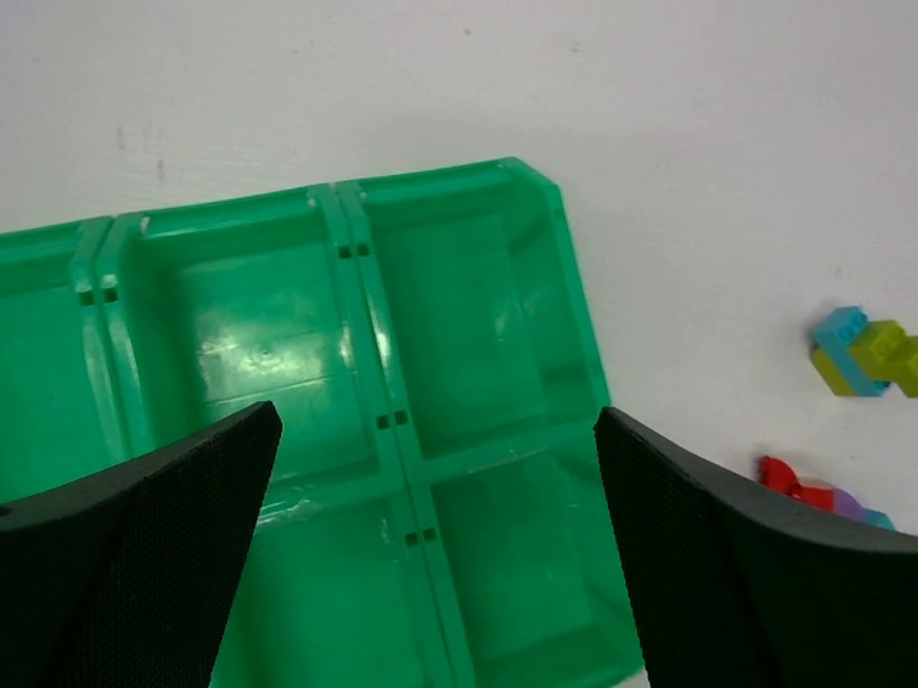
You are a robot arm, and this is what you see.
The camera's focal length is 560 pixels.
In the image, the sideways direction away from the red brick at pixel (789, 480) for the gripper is left.
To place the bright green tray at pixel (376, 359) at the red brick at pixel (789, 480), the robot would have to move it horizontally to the right in the image.
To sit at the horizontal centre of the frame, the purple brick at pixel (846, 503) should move left.
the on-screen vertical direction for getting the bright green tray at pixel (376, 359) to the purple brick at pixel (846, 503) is down
